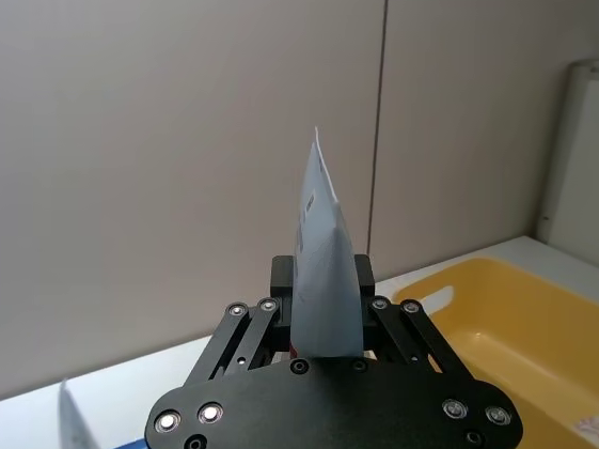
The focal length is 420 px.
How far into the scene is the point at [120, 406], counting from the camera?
47.8 centimeters
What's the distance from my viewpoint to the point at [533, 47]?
70.8 centimeters
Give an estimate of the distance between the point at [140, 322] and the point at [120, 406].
10.3 centimeters
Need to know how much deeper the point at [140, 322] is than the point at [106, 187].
9.0 centimeters
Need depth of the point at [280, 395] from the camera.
11.3 centimeters
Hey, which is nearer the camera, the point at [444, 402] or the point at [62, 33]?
The point at [444, 402]
